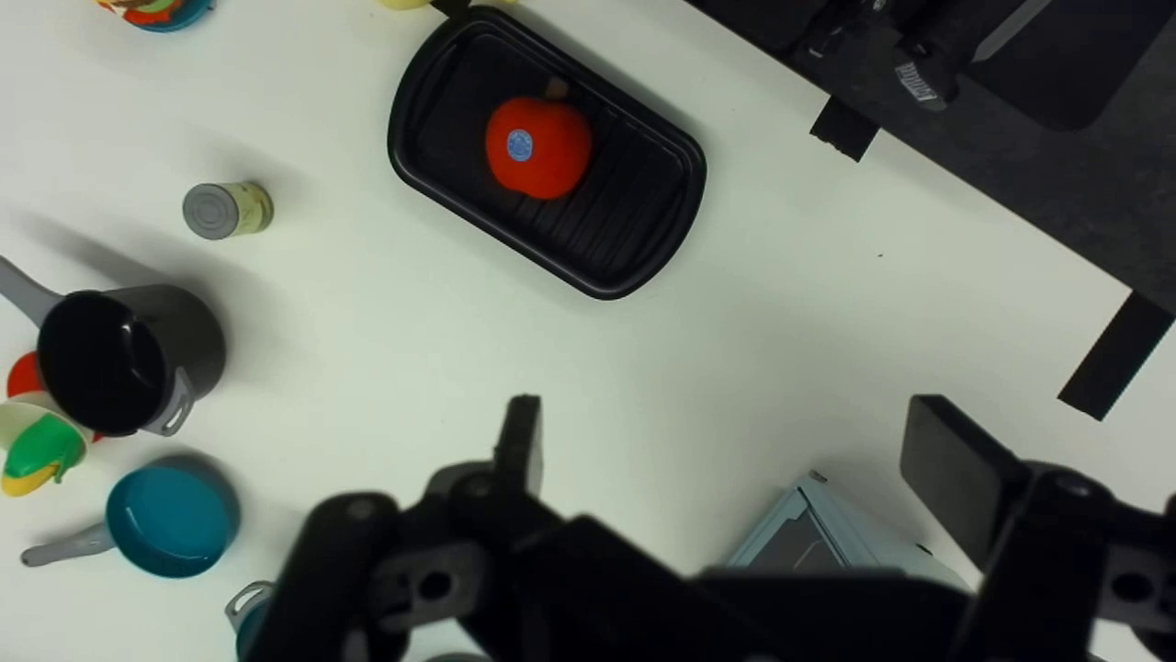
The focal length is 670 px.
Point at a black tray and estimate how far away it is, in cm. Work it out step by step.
Position in the image: (602, 235)
Edges: (408, 67), (678, 245)
Apparent size = √((678 − 408)² + (245 − 67)²) = 323 px
Physical size ≈ 25.5 cm
Depth = focal length × physical size / apparent size = 670 × 25.5 / 323 = 52.9 cm
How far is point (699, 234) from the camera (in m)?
0.580
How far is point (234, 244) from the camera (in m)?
0.577
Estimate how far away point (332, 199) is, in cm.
57.0
